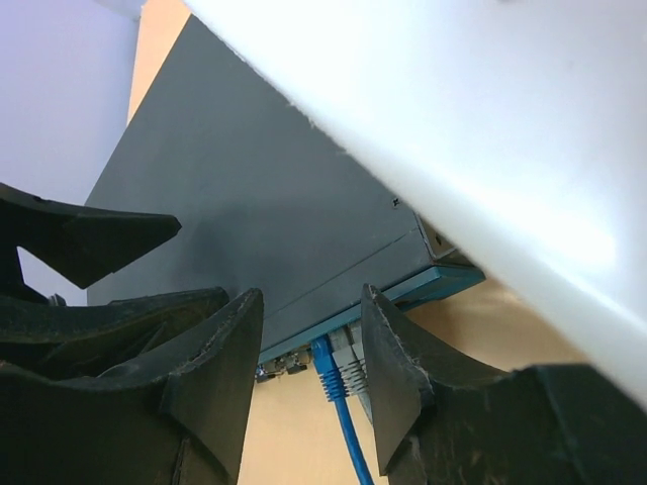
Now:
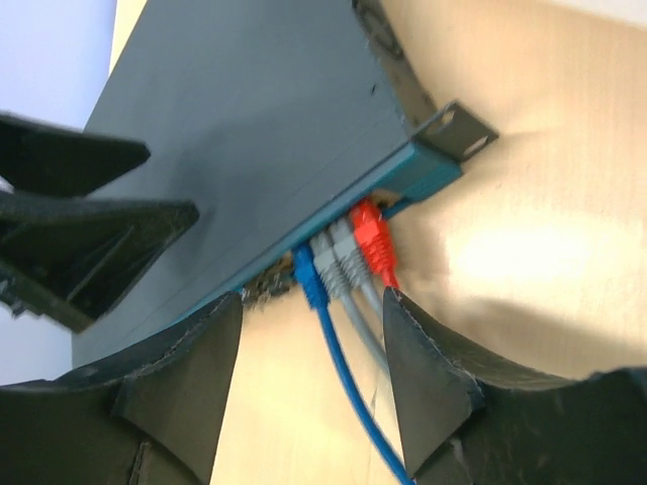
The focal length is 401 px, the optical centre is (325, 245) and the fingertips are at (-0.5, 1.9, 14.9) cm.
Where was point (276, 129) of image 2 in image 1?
[297, 219]
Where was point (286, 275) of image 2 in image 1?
[304, 353]
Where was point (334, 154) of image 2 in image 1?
[356, 258]
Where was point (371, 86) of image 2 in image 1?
[393, 199]
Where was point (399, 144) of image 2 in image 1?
[422, 266]
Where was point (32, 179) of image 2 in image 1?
[71, 260]
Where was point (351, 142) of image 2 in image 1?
[373, 251]
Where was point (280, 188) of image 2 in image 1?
[301, 279]
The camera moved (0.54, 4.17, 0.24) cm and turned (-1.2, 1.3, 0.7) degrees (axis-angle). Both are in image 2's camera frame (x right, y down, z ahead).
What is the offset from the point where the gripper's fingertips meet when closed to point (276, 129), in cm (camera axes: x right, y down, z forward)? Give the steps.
In image 1: (297, 219)
Lens distortion: small
With the camera's turn undone = (297, 219) rotated by (1.2, -1.3, -0.7) degrees = (287, 211)
Parallax in y = 211 − 129 = 82 px
Pixels from centre = 211 − 245 = -34 px
Depth = (focal length × move down − pixels from centre × move ahead) / parallax = (401 × 4.17 − (-34) × 0.24) / 82 = (1672.17 − (-8.16)) / 82 = 1680.33 / 82 = 20.5 cm
Right of the camera = (x − centre x) × depth / focal length = (276 − 325) × 20.5 / 401 = -2.5 cm
Down from the camera = (y − centre y) × depth / focal length = (129 − 245) × 20.5 / 401 = -5.9 cm
From the fingertips = (right, down, depth) − fingertips = (-2.5, -5.9, 20.5) − (-0.5, 1.9, 14.9) = (-2.0, -7.8, 5.6) cm
Between the fingers? no
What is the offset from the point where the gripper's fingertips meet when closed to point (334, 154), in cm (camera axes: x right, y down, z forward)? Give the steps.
In image 1: (356, 258)
Lens distortion: small
With the camera's turn undone = (356, 258) rotated by (1.2, -1.3, -0.7) degrees = (347, 249)
Parallax in y = 249 − 154 = 95 px
Pixels from centre = 249 − 245 = 4 px
Depth = (focal length × move down − pixels from centre × move ahead) / parallax = (401 × 4.17 − 4 × 0.24) / 95 = (1672.17 − 0.96) / 95 = 1671.21 / 95 = 17.6 cm
Right of the camera = (x − centre x) × depth / focal length = (334 − 325) × 17.6 / 401 = 0.4 cm
Down from the camera = (y − centre y) × depth / focal length = (154 − 245) × 17.6 / 401 = -4.0 cm
From the fingertips = (right, down, depth) − fingertips = (0.4, -4.0, 17.6) − (-0.5, 1.9, 14.9) = (0.9, -5.9, 2.7) cm
Between the fingers? no
